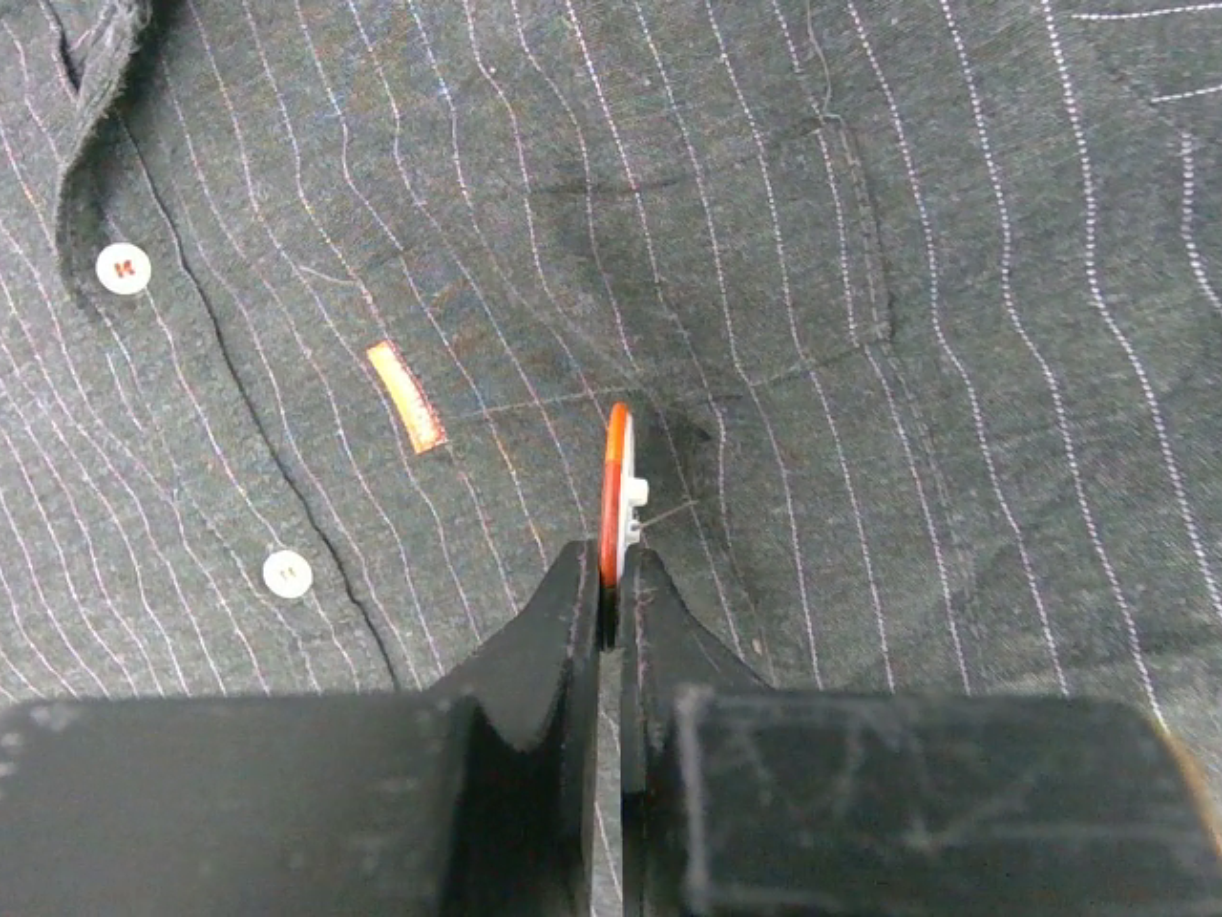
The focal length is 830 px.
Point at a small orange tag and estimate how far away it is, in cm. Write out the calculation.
Position in the image: (407, 396)
Endpoints: (380, 343), (432, 447)
Size in pixels = sqrt((432 - 380)^2 + (447 - 343)^2) = 116 px
True size ≈ 2.5 cm
Distance from the camera = focal length * true size / size in pixels = 830 * 2.5 / 116 = 17.9 cm
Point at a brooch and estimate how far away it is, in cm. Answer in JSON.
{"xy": [617, 491], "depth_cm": 12.8}
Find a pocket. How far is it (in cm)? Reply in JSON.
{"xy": [745, 249], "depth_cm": 13.8}
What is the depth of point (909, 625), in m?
0.133
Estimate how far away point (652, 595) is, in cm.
11.3
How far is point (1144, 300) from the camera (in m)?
0.107
